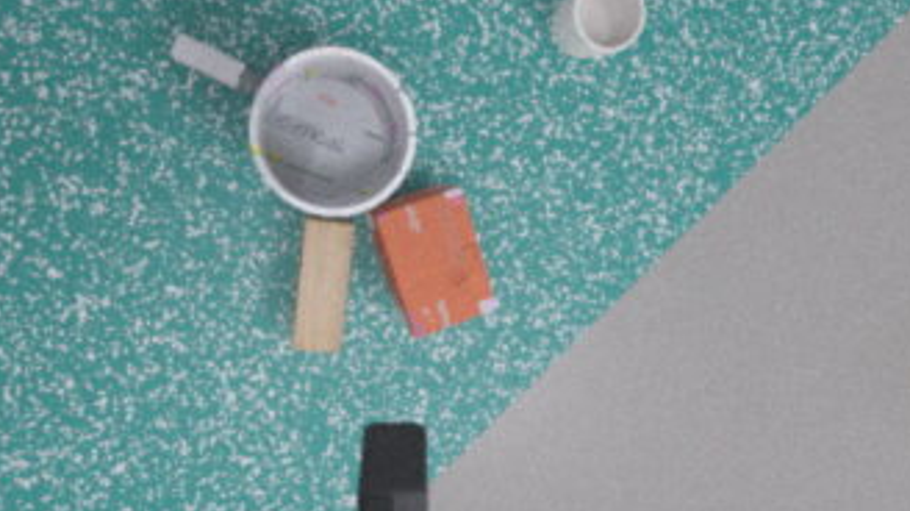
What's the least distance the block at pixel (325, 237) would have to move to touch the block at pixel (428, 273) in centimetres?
1.0
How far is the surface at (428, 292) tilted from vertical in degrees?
90
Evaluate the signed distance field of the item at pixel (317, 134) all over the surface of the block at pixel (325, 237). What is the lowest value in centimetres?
0.8
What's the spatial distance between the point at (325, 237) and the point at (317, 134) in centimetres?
6.8
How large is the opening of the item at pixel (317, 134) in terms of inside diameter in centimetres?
7.7
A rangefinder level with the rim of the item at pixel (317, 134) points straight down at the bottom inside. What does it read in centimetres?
9.3
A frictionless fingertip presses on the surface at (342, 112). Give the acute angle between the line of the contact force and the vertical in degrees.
0
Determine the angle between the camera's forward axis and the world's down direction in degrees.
16
